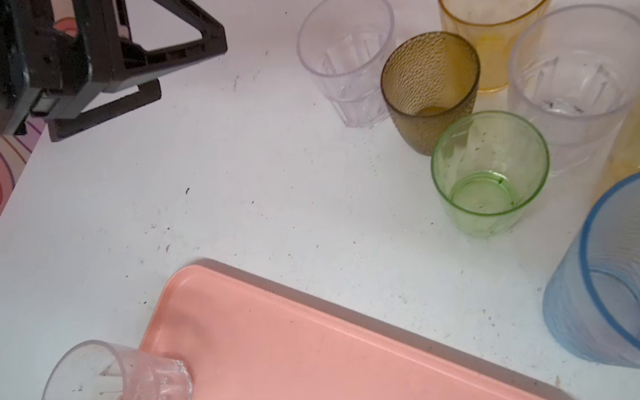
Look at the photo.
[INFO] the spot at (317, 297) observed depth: 343 millimeters
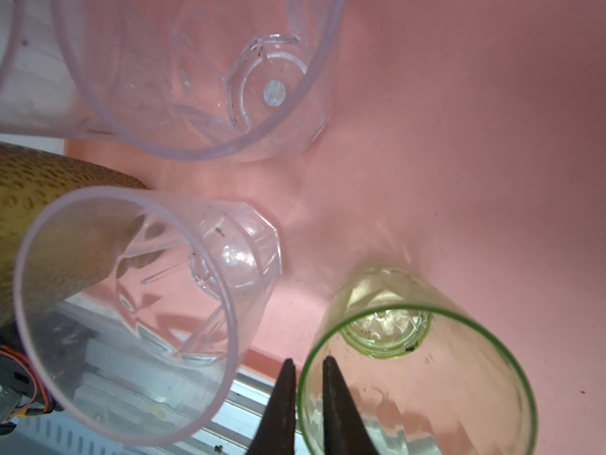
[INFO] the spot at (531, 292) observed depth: 141 millimeters
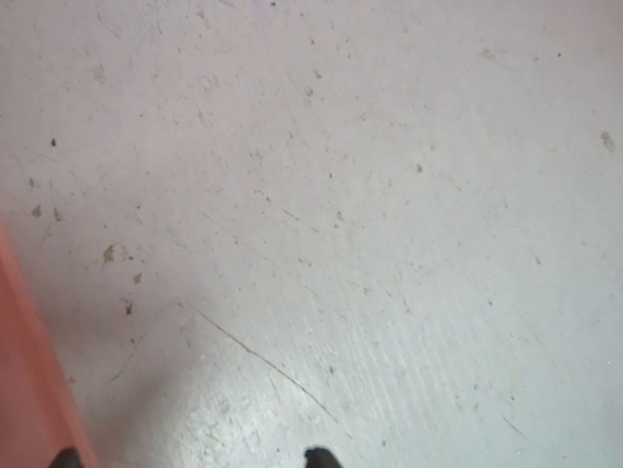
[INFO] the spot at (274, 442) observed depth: 141 millimeters
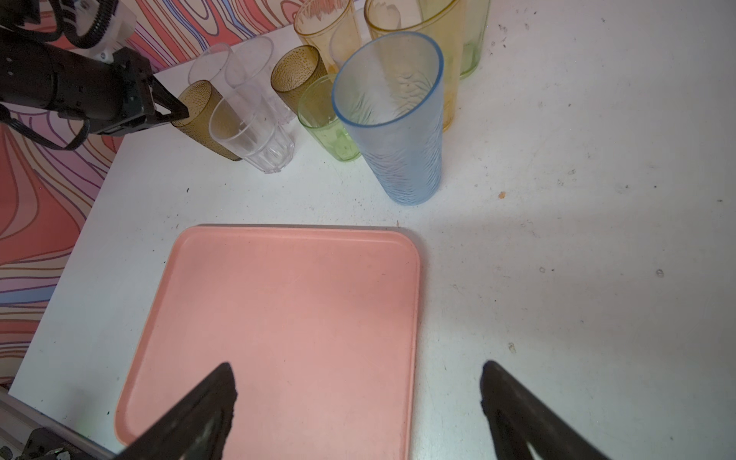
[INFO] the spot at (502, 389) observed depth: 80 millimeters
